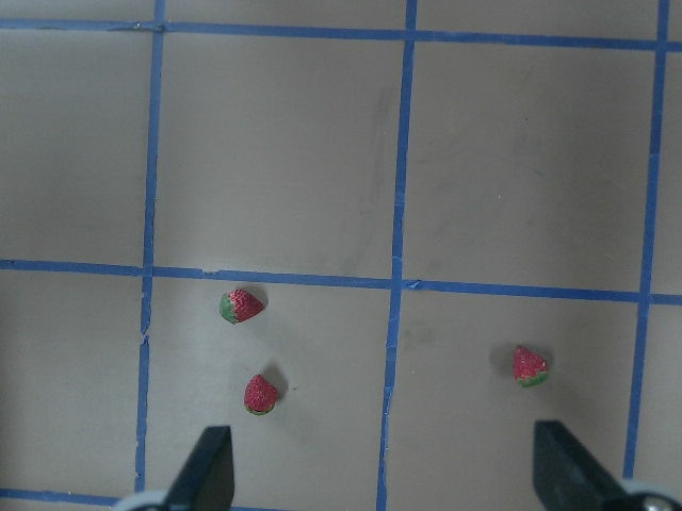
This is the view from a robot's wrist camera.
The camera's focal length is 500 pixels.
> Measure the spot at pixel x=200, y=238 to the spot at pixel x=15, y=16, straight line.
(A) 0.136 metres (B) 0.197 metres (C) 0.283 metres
(C) 0.283 metres
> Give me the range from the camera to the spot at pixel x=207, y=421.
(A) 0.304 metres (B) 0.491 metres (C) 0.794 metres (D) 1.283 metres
(B) 0.491 metres
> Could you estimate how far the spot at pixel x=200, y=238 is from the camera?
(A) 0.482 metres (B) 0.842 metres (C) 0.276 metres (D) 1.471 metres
(A) 0.482 metres
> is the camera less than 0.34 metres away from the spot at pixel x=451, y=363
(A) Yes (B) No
(B) No
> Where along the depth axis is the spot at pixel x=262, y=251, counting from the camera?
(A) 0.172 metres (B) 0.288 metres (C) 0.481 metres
(C) 0.481 metres
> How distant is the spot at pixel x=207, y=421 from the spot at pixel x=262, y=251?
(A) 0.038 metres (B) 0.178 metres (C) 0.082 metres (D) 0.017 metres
(B) 0.178 metres
